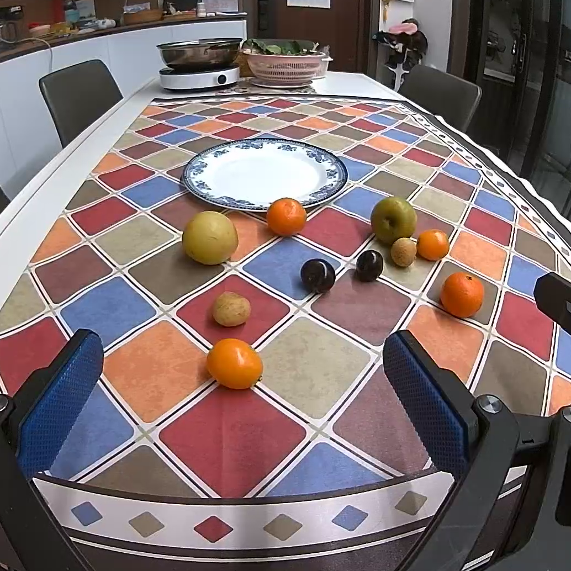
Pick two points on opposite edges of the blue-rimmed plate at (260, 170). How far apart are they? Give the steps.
Physical span: about 21.8 cm
Edges: (183, 174), (347, 174)
Span in the image = 347 - 183 = 164 px
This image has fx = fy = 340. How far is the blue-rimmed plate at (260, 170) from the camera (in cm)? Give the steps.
Depth = focal length * physical span / span in the image = 340 * 21.8 / 164 = 45.2 cm
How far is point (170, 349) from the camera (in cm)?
23.8
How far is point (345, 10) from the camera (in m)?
2.076
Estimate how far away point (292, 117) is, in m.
0.685
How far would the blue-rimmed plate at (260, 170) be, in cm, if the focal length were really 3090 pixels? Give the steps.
Depth = focal length * physical span / span in the image = 3090 * 21.8 / 164 = 410.7 cm
